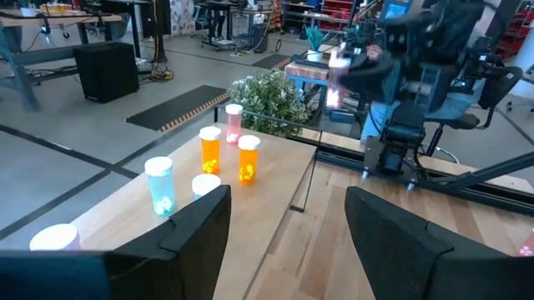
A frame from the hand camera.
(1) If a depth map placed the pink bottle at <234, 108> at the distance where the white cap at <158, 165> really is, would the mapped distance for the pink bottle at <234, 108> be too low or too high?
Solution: Too low.
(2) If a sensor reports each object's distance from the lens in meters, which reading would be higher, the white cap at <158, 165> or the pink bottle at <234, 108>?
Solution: The pink bottle.
